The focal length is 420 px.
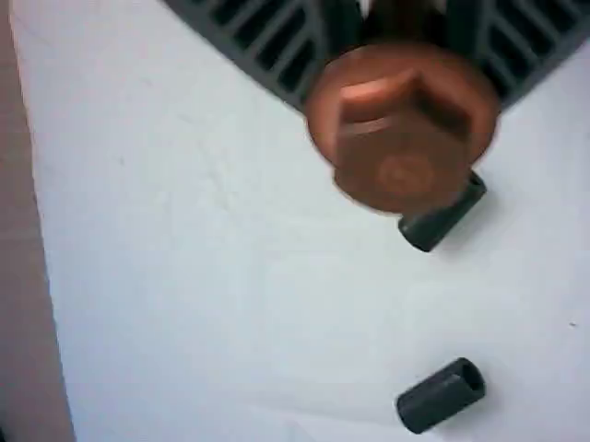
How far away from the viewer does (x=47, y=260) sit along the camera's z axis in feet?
0.927

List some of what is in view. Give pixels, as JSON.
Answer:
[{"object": "copper bolt", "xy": [403, 129]}]
